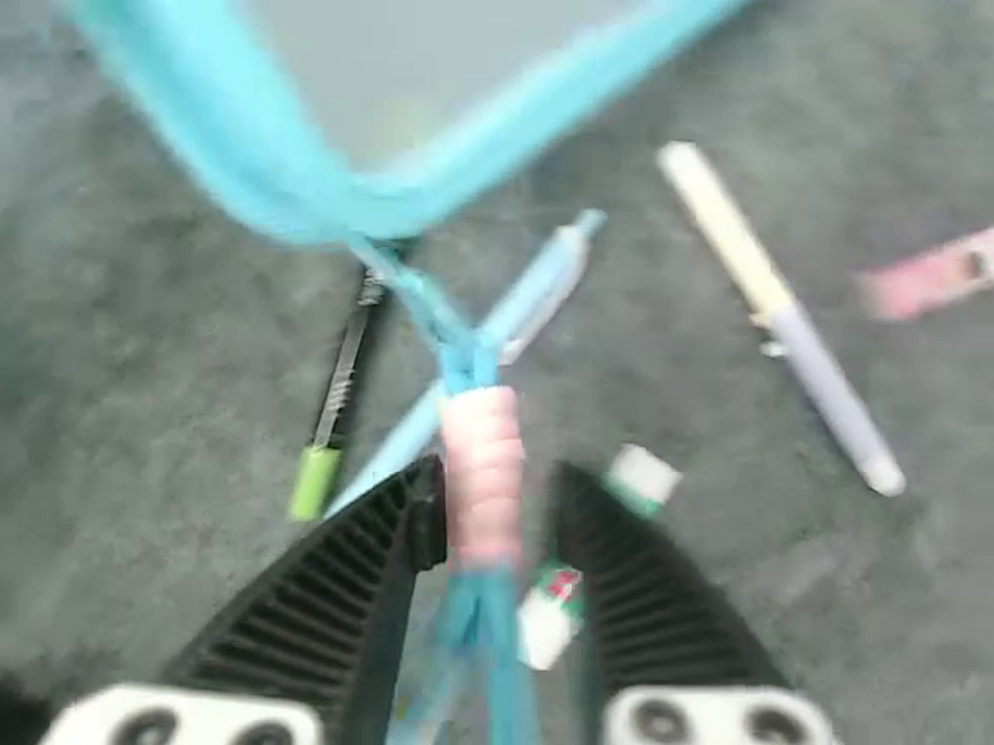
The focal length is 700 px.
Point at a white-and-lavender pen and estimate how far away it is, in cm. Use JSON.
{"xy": [775, 309], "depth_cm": 23.6}
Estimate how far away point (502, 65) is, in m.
0.224
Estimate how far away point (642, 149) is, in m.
0.232
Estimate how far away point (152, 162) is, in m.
0.217
